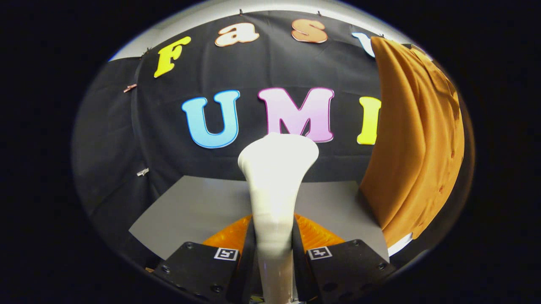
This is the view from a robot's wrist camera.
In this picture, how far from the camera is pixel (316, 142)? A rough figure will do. 0.66 meters
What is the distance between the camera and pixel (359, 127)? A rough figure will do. 0.62 meters
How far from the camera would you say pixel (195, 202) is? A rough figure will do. 0.29 meters
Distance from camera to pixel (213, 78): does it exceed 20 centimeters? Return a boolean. true
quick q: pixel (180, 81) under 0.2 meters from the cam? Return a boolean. false
